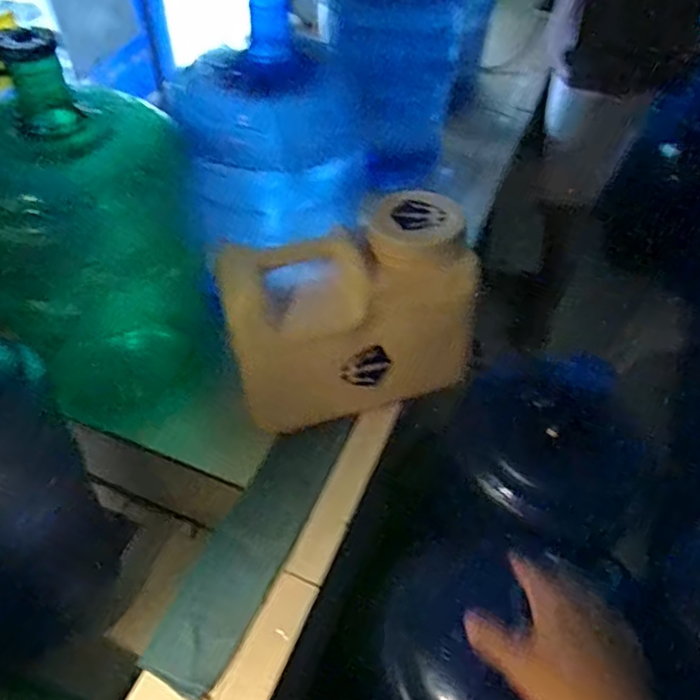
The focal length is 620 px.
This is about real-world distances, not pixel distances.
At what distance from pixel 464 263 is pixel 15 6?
0.854 m

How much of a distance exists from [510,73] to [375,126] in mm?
755

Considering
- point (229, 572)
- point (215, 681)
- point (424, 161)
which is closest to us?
point (215, 681)

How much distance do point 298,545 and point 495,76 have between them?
130.2 centimetres

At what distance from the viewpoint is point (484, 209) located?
1289mm

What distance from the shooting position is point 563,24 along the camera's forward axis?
1.436 meters

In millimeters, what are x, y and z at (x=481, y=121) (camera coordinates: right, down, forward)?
(301, -522, 1414)

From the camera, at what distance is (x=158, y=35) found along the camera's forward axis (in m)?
1.359

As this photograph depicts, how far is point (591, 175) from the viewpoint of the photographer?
1.550 meters

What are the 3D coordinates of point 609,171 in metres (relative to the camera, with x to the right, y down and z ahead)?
(0.657, -0.450, 1.561)

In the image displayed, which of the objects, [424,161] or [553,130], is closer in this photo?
[424,161]

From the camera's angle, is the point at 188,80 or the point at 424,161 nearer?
the point at 188,80

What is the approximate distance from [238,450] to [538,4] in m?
1.457

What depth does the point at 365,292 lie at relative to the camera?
2.449ft

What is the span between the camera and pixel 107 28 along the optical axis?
116.5 centimetres

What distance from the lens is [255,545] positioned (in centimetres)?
75.2

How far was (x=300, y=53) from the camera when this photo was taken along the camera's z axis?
0.839 metres

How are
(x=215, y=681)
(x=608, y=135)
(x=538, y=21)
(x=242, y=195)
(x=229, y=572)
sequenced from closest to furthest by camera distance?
(x=215, y=681), (x=229, y=572), (x=242, y=195), (x=608, y=135), (x=538, y=21)

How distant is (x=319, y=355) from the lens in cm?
77.0

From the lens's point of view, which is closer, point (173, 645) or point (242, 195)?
point (173, 645)

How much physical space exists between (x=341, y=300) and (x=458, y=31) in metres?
0.636

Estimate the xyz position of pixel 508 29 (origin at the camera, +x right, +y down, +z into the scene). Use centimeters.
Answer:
(43.1, -86.8, 167.6)

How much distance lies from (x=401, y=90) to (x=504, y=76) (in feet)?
2.151
